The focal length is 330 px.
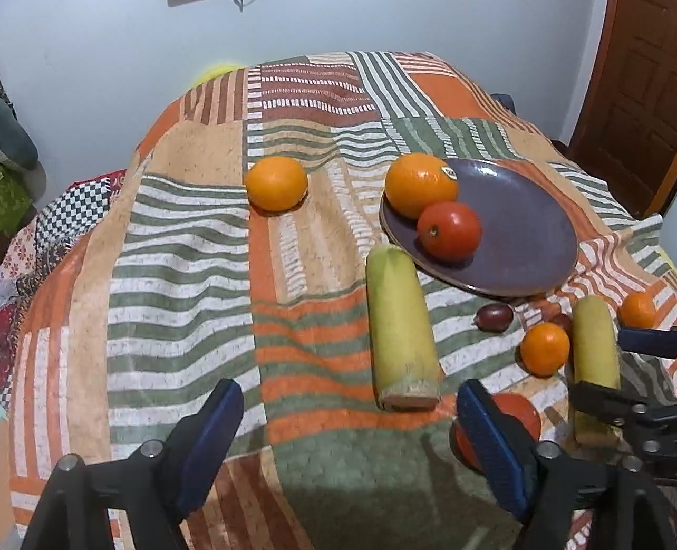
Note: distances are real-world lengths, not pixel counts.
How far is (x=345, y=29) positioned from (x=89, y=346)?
1351 millimetres

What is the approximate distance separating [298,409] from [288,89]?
0.450 metres

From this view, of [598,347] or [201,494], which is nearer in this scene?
[201,494]

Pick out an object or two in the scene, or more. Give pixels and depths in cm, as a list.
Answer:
- blanket (349, 484): 13.1 cm

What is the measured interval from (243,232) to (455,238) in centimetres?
19.3

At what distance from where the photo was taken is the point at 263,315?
21.5 centimetres

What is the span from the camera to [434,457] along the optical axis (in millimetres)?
148

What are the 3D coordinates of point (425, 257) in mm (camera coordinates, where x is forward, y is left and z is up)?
(252, -69, 14)

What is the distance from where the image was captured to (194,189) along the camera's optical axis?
31.9 centimetres

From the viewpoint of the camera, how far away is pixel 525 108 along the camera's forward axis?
1536 millimetres

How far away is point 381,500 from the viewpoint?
0.125m

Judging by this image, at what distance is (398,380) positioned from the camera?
0.534ft

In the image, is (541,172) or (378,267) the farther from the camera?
(541,172)

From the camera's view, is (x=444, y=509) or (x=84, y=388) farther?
(x=84, y=388)

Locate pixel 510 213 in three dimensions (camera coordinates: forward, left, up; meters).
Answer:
(0.295, -0.174, 0.065)

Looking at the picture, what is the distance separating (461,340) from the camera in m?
0.200

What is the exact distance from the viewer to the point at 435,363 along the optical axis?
173 millimetres

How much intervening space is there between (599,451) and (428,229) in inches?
7.98
